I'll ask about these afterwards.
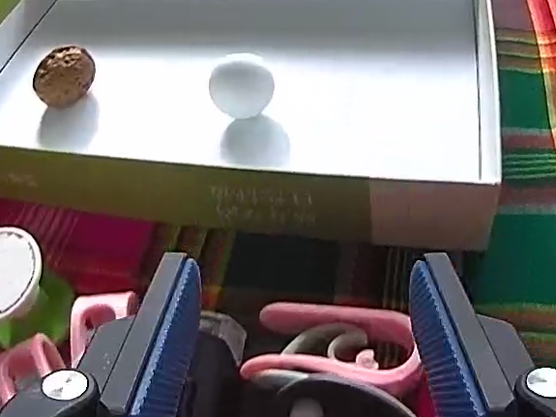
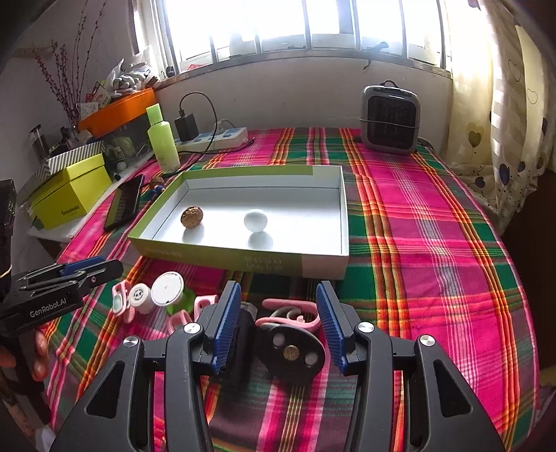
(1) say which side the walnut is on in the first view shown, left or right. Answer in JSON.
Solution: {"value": "left"}
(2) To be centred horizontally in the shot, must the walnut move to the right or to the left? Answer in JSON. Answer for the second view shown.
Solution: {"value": "right"}
